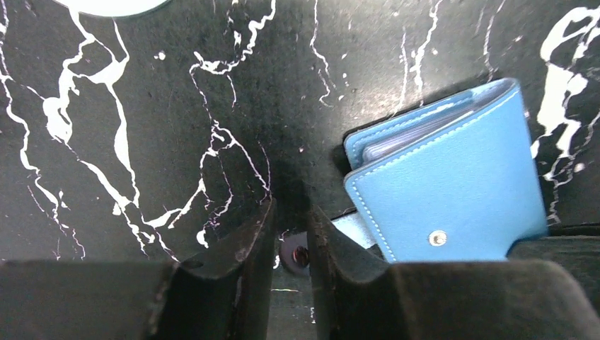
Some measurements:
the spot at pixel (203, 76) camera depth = 127 millimeters
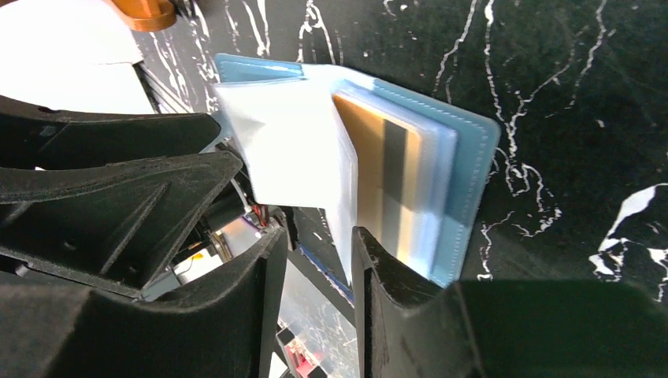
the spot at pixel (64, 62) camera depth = 486 millimeters
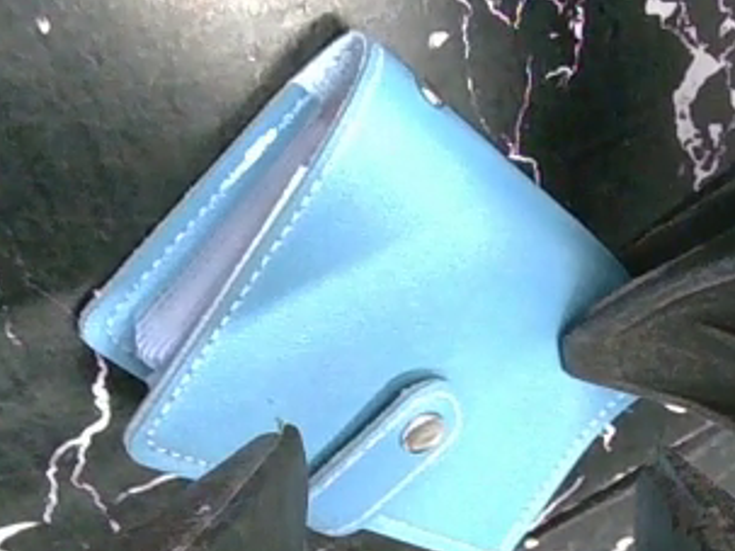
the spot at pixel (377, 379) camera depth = 200 millimeters
